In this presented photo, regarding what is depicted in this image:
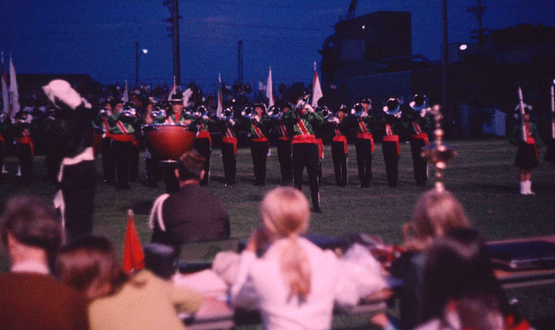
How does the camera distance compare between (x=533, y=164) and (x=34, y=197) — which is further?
(x=533, y=164)

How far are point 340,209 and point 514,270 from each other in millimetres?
7154

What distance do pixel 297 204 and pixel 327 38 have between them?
218 feet

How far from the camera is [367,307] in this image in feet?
11.0

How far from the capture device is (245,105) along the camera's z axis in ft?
58.2

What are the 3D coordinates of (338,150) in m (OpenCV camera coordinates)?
(1.59, -0.39, 15.25)

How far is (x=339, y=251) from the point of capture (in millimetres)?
3764

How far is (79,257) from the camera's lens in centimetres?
255

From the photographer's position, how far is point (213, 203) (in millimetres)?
4524

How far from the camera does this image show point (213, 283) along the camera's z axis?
348 centimetres

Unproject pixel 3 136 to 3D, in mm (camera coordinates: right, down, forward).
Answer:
(-7450, -778, 15566)

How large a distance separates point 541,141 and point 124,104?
26.4 meters

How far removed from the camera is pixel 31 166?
15865mm

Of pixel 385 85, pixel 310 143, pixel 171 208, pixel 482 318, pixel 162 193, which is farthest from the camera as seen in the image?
pixel 385 85

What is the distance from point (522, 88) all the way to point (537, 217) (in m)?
39.8

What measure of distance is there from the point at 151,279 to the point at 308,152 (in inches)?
322

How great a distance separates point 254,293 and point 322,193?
1064 centimetres

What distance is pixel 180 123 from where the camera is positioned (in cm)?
826

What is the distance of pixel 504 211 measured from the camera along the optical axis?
10309 mm

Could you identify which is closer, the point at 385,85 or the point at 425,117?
the point at 425,117

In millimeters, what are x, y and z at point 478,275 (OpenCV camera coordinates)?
(816, 448, 2375)

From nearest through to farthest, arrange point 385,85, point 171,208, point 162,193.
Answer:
1. point 171,208
2. point 162,193
3. point 385,85
